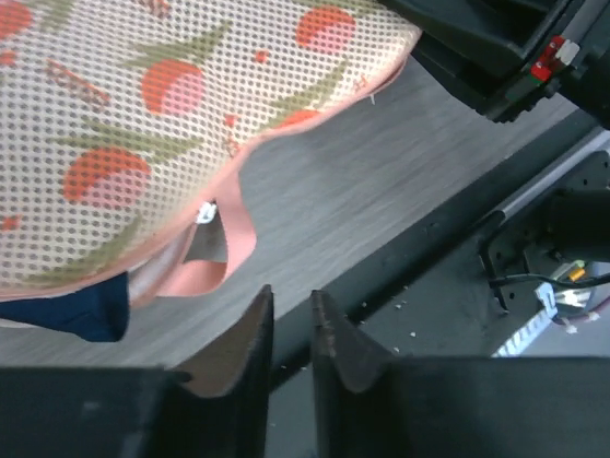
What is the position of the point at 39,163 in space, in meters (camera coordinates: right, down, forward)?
(-0.092, -0.023, 0.148)

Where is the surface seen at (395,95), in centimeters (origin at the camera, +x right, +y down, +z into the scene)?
(6.4, -9.4, 30.6)

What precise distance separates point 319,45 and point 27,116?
117 mm

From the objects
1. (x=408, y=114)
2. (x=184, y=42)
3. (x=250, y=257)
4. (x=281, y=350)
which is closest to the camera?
(x=184, y=42)

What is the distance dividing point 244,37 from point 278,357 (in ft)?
0.625

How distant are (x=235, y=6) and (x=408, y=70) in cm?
16.5

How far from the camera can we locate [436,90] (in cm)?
32.5

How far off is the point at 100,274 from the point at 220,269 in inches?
3.26

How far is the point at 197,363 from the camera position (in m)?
0.082

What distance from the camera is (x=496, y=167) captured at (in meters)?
0.378

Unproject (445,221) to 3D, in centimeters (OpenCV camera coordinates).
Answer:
(11.8, -0.6, 36.2)

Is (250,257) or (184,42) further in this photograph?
(250,257)

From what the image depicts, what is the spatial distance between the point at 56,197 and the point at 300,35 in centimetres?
11.8

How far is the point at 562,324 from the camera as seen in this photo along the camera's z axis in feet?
1.367

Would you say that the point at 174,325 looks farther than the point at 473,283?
No

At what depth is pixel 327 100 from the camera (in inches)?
7.48

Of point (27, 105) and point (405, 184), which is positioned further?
point (405, 184)

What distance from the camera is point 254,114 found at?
0.598ft

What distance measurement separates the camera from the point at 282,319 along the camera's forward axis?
0.893ft

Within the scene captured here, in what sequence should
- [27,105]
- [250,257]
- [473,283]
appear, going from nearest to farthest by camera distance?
[27,105] < [250,257] < [473,283]

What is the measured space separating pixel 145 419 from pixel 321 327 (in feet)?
0.245

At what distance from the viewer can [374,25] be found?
0.644ft

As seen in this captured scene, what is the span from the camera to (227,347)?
0.091m
